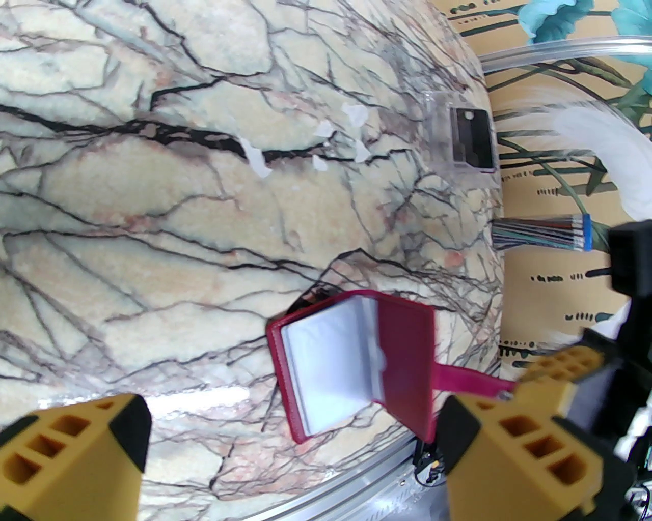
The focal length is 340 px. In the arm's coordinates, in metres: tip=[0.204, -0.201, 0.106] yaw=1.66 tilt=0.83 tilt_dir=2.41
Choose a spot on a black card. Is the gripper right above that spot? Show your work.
Black card: at (474, 138)
Where the gripper would land: (160, 343)
Gap right in the image ~ 0.342 m
Gap up in the image ~ 0.200 m
Image right, in the arm's axes = (cos(yaw), sin(yaw)) = (cos(1.66), sin(1.66)) = (-0.089, 0.996)
Image up, in the arm's axes = (-sin(yaw), cos(yaw)) = (-0.996, -0.089)
Move = gap right * image right + gap up * image up = 0.342 * (-0.089, 0.996) + 0.200 * (-0.996, -0.089) = (-0.230, 0.323) m
New position = tip + move = (0.204, -0.201) + (-0.230, 0.323) = (-0.026, 0.122) m
Length of the move = sqrt((-0.230)**2 + 0.323**2) = 0.397 m
Lined up (within 0.02 m)? 0.397 >= 0.02, so no
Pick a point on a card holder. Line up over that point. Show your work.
Card holder: at (356, 366)
Where the gripper would land: (160, 343)
Gap right in the image ~ 0.145 m
Gap up in the image ~ -0.035 m
Image right, in the arm's axes = (cos(yaw), sin(yaw)) = (cos(1.66), sin(1.66)) = (-0.089, 0.996)
Image up, in the arm's axes = (-sin(yaw), cos(yaw)) = (-0.996, -0.089)
Move = gap right * image right + gap up * image up = 0.145 * (-0.089, 0.996) + (-0.035) * (-0.996, -0.089) = (0.022, 0.148) m
New position = tip + move = (0.204, -0.201) + (0.022, 0.148) = (0.226, -0.053) m
Length of the move = sqrt(0.022**2 + 0.148**2) = 0.150 m
Lined up before the move (within 0.02 m)? 0.150 >= 0.02, so no
